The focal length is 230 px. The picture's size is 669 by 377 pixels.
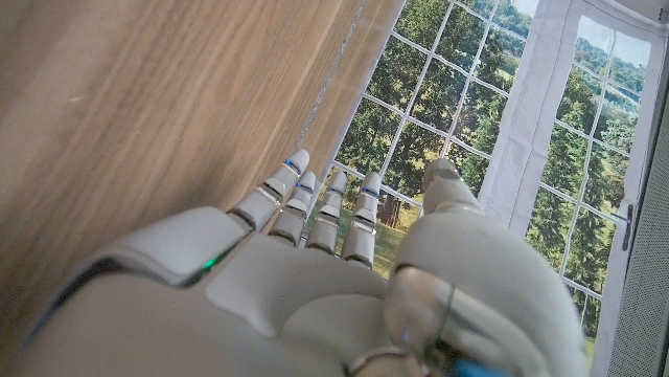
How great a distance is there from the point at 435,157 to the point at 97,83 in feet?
2.102

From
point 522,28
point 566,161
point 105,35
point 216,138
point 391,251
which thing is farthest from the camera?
point 522,28

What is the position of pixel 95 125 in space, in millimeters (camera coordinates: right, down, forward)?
(-106, -29, 102)

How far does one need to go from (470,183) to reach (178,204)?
65.4 cm

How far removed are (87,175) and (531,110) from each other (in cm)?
90.6

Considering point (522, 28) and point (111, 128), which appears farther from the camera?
point (522, 28)

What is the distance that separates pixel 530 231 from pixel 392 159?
15.78 inches

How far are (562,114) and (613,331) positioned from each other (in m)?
0.541

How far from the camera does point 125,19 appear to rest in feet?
0.317

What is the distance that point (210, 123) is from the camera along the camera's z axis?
0.165 m

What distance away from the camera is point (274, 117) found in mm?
248

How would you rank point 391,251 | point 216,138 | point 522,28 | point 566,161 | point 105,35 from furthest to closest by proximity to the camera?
point 522,28, point 566,161, point 391,251, point 216,138, point 105,35

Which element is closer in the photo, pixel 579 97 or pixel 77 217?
pixel 77 217

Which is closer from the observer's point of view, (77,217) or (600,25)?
(77,217)

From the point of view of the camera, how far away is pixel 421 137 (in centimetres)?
63.2

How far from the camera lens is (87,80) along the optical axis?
0.305ft

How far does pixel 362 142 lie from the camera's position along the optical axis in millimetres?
621

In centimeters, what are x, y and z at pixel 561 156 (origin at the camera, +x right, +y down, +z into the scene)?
(62.8, -10.4, 65.3)

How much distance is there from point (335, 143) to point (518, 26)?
67.9 cm

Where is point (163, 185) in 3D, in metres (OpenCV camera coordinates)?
(-0.112, -0.006, 0.148)

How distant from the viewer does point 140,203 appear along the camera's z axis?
0.138 metres

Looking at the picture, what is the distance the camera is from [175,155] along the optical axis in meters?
0.148

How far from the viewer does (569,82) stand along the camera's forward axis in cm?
69.8
